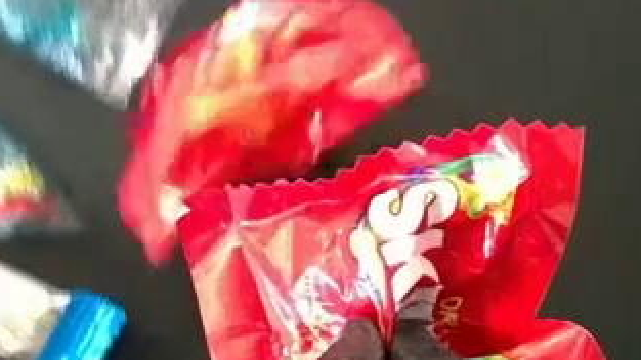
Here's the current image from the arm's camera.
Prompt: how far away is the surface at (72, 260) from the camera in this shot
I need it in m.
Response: 0.161m.

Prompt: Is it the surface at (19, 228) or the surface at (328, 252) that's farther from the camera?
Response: The surface at (19, 228).

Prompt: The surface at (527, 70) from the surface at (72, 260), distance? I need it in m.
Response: 0.132m.

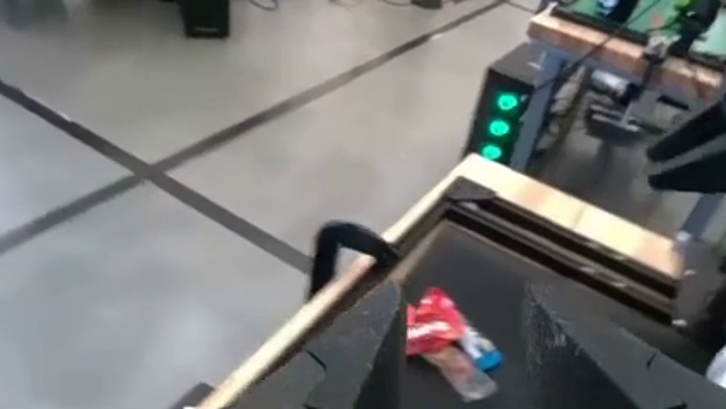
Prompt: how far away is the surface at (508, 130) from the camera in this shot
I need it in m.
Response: 2.245m.

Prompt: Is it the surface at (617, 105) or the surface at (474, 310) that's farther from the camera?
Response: The surface at (617, 105).

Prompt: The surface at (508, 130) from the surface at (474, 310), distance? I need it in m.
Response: 1.763m.

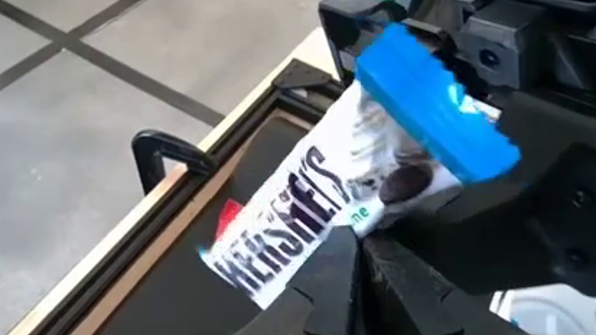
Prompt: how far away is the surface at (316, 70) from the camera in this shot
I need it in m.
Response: 0.642m.

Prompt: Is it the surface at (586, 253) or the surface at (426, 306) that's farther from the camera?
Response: The surface at (586, 253).

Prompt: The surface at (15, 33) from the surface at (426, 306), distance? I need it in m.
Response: 2.353m.

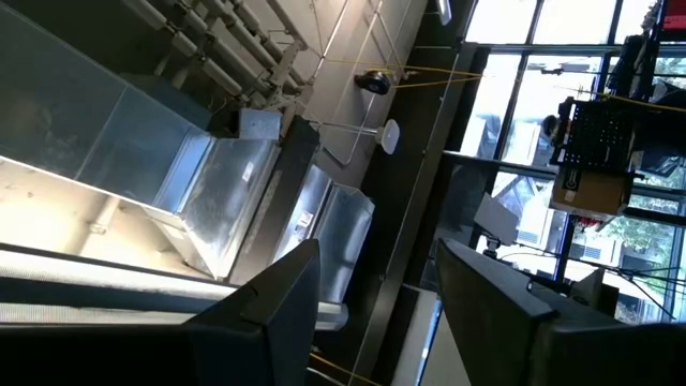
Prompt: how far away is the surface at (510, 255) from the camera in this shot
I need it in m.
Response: 3.445m.

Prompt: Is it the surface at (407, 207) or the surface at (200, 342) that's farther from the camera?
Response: The surface at (407, 207).

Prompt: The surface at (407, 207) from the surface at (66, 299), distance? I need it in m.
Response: 2.929m.

